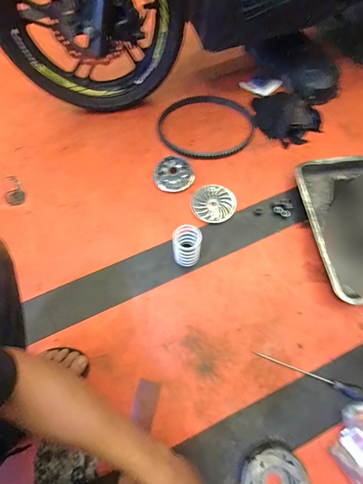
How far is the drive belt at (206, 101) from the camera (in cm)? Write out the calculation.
Edge pixels: (156, 127), (256, 127)
True size ≈ 31.0 cm
Apparent size = 256 - 156 = 100 px
Focal length ≈ 260 px
Distance = focal length · true size / apparent size = 260 · 31.0 / 100 = 80.6 cm
